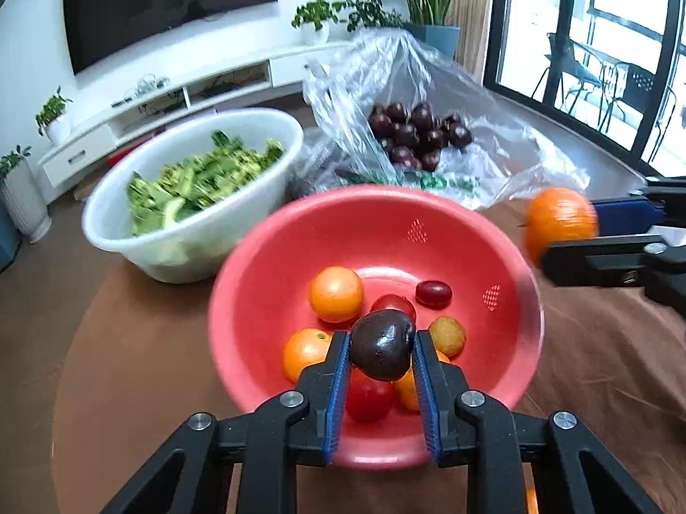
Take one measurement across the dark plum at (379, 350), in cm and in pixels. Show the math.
Physical span: about 2.8 cm
Opposite edges: (376, 379), (385, 309)
Apparent span = sqrt((385 - 376)^2 + (379 - 309)^2) = 71 px
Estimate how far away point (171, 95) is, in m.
1.322
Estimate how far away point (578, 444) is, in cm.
5.3
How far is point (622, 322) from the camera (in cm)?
21.4
